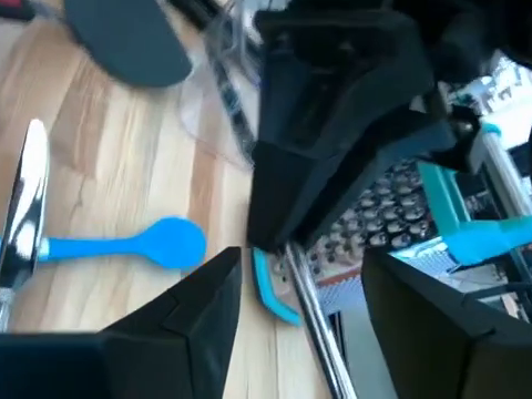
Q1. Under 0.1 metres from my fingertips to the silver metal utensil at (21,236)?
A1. no

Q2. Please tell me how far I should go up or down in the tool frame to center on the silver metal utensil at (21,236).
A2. down: 0.037 metres

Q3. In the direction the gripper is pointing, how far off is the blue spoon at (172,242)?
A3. about 0.171 metres

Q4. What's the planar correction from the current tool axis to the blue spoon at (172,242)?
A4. left: 0.092 metres / down: 0.081 metres

